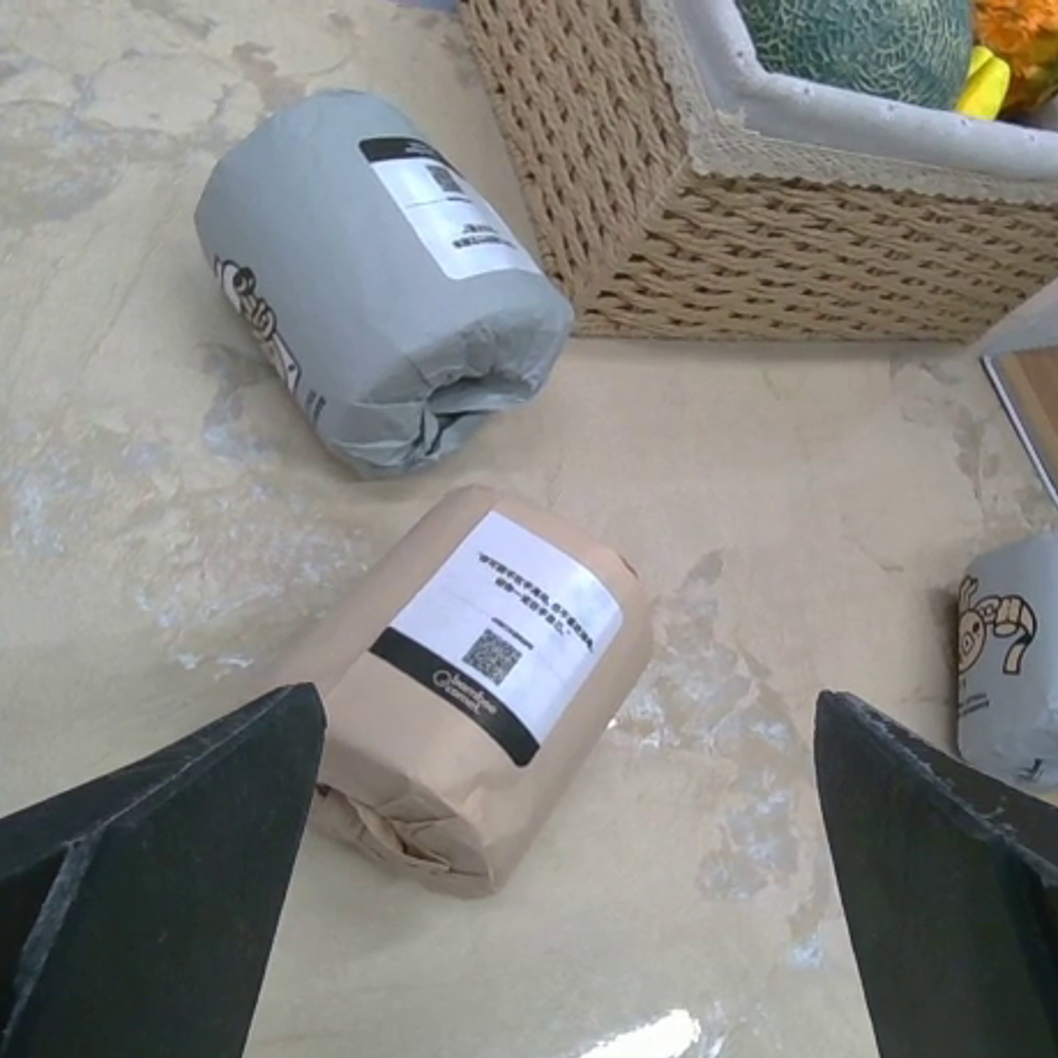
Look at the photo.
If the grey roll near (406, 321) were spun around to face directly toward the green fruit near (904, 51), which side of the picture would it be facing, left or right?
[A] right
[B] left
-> A
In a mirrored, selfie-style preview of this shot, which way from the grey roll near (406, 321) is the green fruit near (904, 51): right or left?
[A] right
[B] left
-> B
